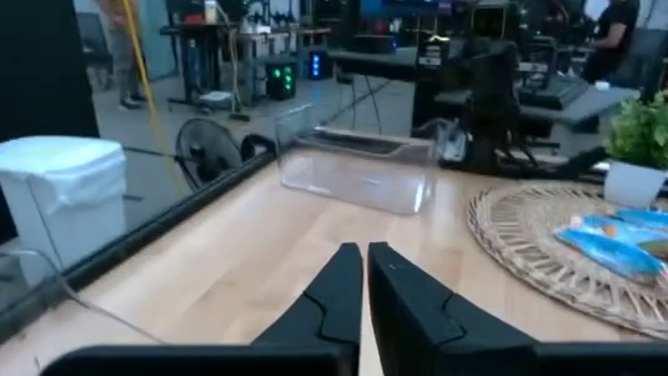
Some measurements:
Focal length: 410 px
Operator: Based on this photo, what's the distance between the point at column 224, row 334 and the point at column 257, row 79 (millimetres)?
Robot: Around 4523 mm, point to point.
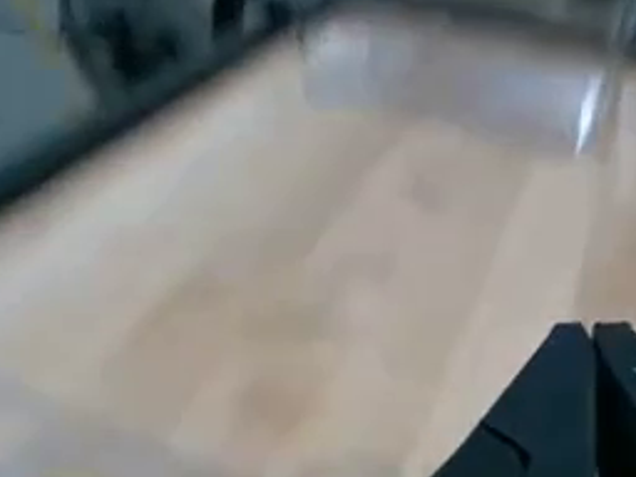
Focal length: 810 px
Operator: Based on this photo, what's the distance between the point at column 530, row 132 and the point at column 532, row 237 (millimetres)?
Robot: Around 134 mm, point to point.
